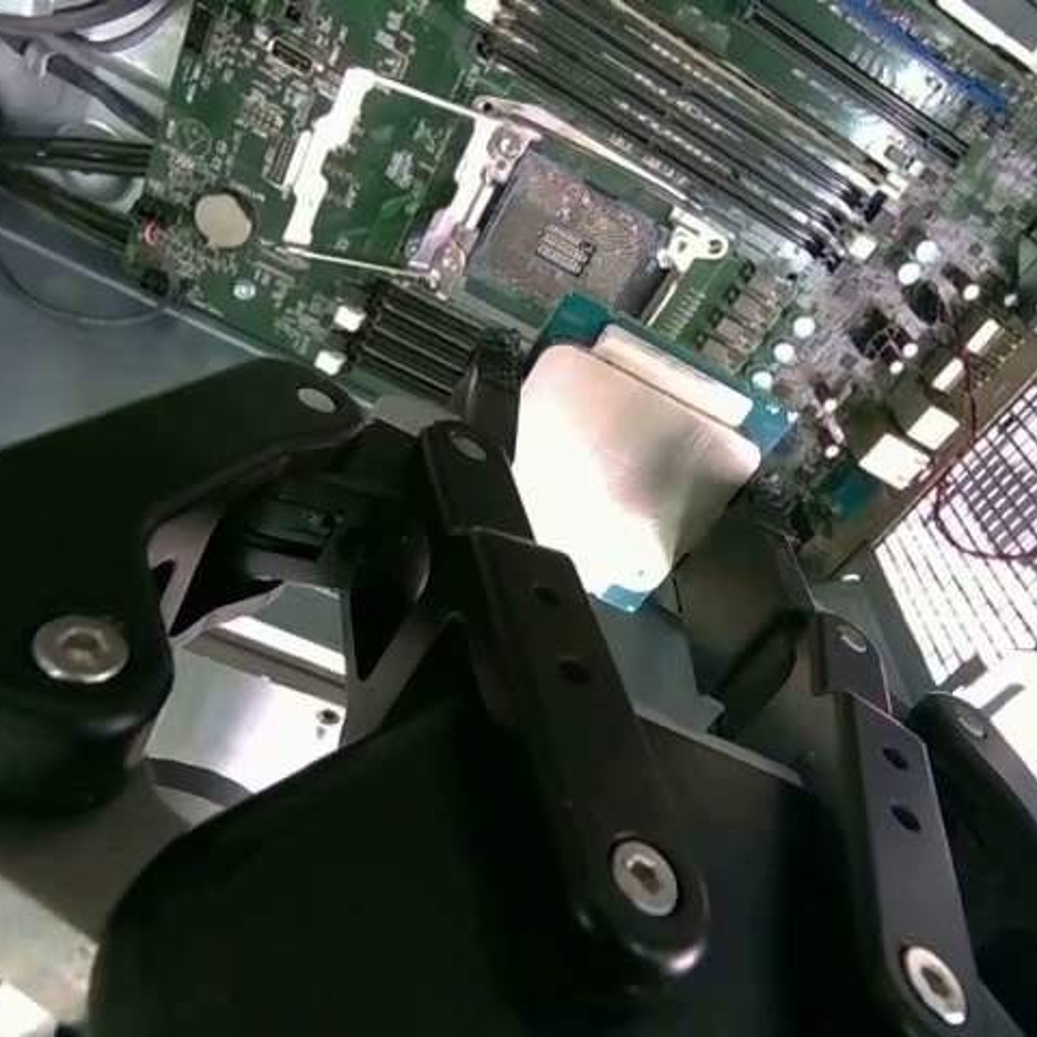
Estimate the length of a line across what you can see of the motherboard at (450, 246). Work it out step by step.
Real size ≈ 32.6 cm
Opposite edges: (130, 246), (1018, 246)
Size in the image = 1018 - 130 = 888 px
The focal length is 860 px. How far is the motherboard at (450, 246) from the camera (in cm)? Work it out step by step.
Distance = focal length · real size / size in the image = 860 · 32.6 / 888 = 31.6 cm
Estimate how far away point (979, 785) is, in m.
0.102
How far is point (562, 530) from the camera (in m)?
0.155
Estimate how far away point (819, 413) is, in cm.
35.1
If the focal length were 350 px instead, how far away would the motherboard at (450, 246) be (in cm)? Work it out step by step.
Distance = focal length · real size / size in the image = 350 · 32.6 / 888 = 12.8 cm
